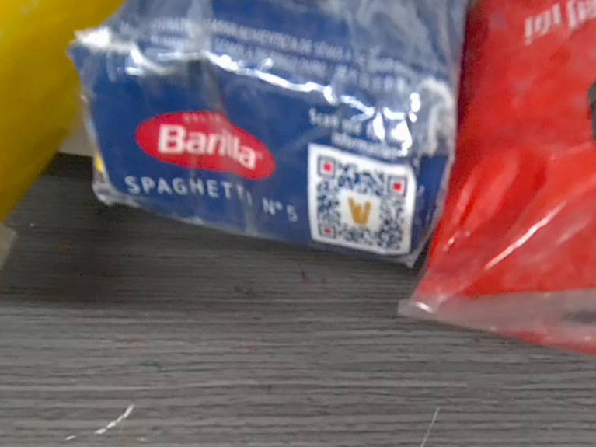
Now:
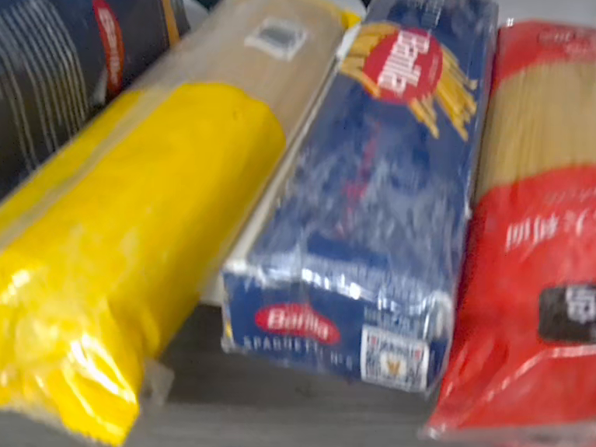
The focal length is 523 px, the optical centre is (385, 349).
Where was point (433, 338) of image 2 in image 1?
[422, 156]
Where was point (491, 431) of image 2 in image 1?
[513, 304]
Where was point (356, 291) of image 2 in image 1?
[295, 78]
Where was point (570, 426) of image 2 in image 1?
out of view
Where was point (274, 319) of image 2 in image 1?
[169, 140]
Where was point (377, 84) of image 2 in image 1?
out of view
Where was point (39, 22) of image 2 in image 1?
out of view
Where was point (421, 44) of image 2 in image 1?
out of view
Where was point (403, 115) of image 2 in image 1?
out of view
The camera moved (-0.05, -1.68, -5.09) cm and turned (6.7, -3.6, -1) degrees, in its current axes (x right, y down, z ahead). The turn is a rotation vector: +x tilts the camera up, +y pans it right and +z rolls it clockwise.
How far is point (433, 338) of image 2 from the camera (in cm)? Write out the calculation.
In image 1: (422, 156)
Lens distortion: small, but non-square pixels can throw off triangulation
Depth ~ 14.1 cm
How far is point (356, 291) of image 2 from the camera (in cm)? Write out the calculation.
In image 1: (295, 78)
Lens distortion: small, but non-square pixels can throw off triangulation
Depth ~ 14.1 cm
